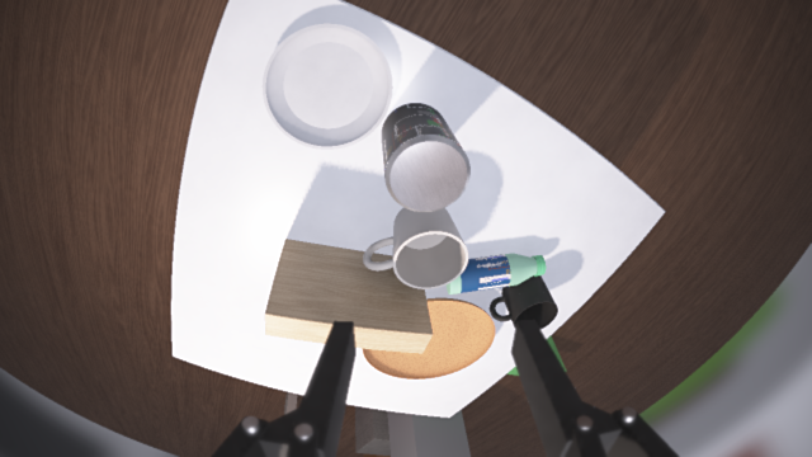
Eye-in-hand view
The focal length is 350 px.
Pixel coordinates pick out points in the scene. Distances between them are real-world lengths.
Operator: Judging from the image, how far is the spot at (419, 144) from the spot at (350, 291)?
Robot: 21 centimeters.
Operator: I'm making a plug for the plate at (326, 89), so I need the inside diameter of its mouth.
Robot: 13 centimeters.
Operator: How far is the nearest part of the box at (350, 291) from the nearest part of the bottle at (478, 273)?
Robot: 4 centimeters.
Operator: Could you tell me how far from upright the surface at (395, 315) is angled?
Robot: 0°.
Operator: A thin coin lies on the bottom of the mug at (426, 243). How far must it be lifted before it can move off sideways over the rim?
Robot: 7 centimeters.
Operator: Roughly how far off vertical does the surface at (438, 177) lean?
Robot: 90°.
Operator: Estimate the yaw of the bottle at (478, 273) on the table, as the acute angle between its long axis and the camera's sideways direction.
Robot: 4°.
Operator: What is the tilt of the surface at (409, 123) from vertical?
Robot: 0°.
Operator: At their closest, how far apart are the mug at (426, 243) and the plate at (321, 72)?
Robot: 11 centimeters.
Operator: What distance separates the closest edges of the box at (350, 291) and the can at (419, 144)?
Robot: 14 centimeters.
